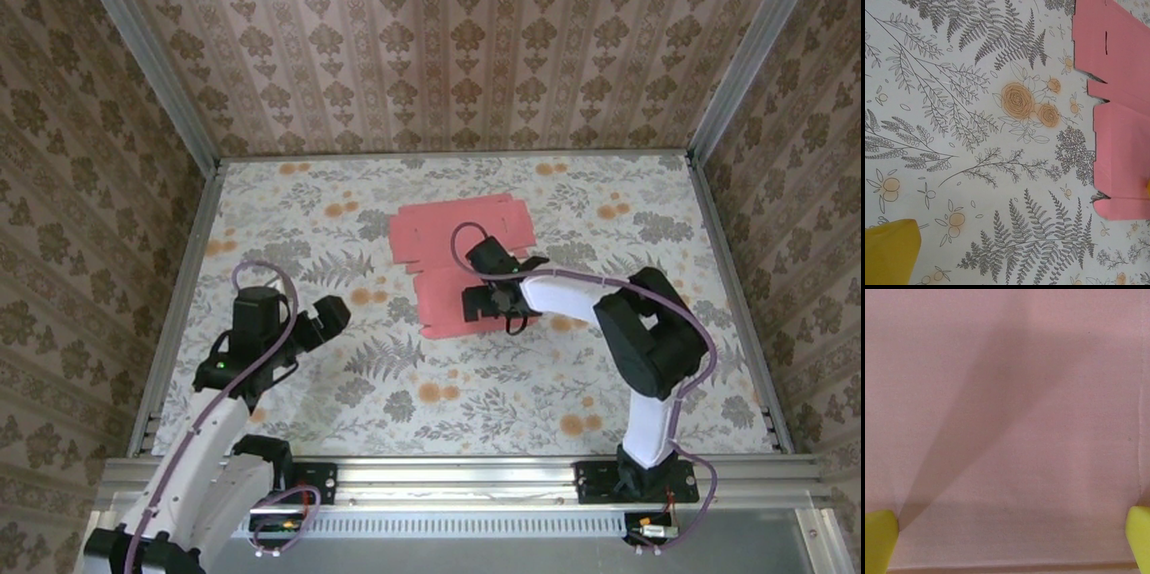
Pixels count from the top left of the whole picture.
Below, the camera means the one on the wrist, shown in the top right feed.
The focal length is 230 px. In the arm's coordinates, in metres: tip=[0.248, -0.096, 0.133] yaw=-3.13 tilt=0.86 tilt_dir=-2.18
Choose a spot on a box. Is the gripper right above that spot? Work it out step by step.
Box: at (1134, 118)
Going straight down, the gripper lands at: (952, 210)
Error right in the picture: about 0.267 m
Error up in the picture: about 0.122 m
Picture right, in the arm's axes = (cos(yaw), sin(yaw)) = (cos(-3.13), sin(-3.13)) = (-1.000, -0.012)
Picture up, in the arm's axes = (-sin(yaw), cos(yaw)) = (0.012, -1.000)
Move = error right * picture right + error up * picture up = 0.267 * (-1.000, -0.012) + 0.122 * (0.012, -1.000) = (-0.266, -0.125) m
Target = tip + move = (0.248, -0.096) + (-0.266, -0.125) = (-0.018, -0.221) m
Length of the move = sqrt((-0.266)^2 + (-0.125)^2) = 0.294 m
Lined up (within 0.02 m)? 0.294 >= 0.02, so no
